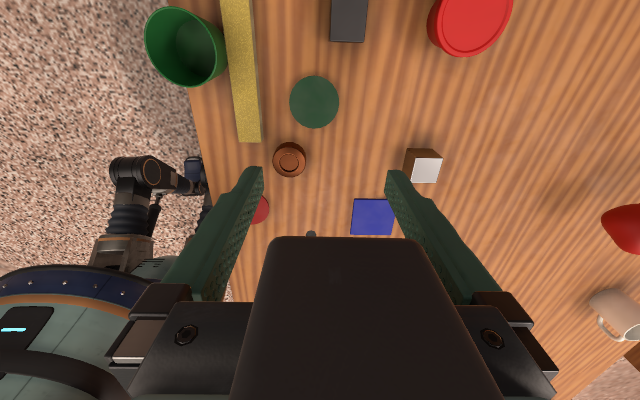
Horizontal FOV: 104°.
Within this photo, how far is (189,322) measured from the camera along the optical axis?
5.7cm

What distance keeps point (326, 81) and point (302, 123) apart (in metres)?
0.071

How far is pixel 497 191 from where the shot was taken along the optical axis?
47.6 centimetres

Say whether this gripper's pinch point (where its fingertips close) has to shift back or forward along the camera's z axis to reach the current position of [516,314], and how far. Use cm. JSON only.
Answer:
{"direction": "back", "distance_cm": 9.7}

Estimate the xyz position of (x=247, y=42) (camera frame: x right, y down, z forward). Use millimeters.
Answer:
(-94, -205, 327)

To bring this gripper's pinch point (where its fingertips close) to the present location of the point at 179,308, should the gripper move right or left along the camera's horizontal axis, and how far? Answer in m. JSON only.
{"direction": "left", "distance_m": 0.037}

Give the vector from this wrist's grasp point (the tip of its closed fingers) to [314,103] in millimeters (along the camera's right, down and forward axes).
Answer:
(-12, -132, 213)

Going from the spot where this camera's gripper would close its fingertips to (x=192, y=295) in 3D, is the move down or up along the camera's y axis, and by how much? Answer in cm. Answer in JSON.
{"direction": "down", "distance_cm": 4.3}

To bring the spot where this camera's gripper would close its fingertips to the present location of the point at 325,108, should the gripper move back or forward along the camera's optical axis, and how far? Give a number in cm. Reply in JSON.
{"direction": "forward", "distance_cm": 21.7}

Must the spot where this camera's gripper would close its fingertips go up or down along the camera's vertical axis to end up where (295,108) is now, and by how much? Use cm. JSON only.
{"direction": "up", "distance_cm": 12.6}

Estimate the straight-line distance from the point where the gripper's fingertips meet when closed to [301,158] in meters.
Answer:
0.248

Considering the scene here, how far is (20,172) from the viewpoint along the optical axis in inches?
49.65

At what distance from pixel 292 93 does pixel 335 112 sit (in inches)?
2.77

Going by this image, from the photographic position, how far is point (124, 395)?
0.422m

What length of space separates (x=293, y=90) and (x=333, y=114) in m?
0.069

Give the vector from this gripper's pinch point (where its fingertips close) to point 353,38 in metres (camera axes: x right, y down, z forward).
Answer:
(0.039, -0.192, 0.152)

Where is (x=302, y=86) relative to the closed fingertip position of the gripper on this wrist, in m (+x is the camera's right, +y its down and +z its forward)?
(-0.029, -0.153, 0.201)

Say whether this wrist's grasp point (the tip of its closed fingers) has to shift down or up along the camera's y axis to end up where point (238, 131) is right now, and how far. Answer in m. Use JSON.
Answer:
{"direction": "up", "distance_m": 0.091}

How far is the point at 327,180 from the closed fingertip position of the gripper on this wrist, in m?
0.289

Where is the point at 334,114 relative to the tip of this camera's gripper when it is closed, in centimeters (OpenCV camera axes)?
(1.9, -11.9, 22.2)
